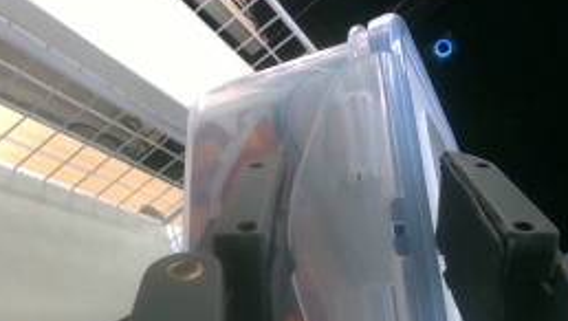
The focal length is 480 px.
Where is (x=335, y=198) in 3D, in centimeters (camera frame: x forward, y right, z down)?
(11.6, 1.3, 0.9)

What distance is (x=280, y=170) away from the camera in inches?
4.12

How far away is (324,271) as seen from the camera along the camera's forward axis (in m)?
0.111

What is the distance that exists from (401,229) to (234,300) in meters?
0.039

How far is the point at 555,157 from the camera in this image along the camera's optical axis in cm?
122.3

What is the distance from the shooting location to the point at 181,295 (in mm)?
67

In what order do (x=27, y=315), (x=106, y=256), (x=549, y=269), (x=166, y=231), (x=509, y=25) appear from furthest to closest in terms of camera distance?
(x=509, y=25) > (x=166, y=231) > (x=106, y=256) > (x=27, y=315) > (x=549, y=269)

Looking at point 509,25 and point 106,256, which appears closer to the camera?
point 106,256

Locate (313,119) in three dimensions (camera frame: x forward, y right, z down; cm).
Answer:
(13.6, 0.9, -1.2)

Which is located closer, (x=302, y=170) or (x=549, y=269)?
(x=549, y=269)

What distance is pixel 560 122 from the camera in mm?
1240

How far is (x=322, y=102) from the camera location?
137 millimetres

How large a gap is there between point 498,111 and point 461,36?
27.2 cm

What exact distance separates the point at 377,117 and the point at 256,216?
0.048 metres

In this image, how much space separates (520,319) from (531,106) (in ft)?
4.561

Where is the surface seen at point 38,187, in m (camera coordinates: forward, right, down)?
(0.381, -0.188, 0.021)

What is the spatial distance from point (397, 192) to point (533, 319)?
1.49 inches

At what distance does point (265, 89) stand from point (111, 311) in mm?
274

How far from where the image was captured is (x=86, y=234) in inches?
15.52

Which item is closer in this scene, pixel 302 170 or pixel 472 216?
pixel 472 216

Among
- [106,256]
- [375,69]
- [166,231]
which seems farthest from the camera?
[166,231]

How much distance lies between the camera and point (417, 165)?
0.351 ft

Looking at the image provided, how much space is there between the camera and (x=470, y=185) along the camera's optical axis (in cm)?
8.8
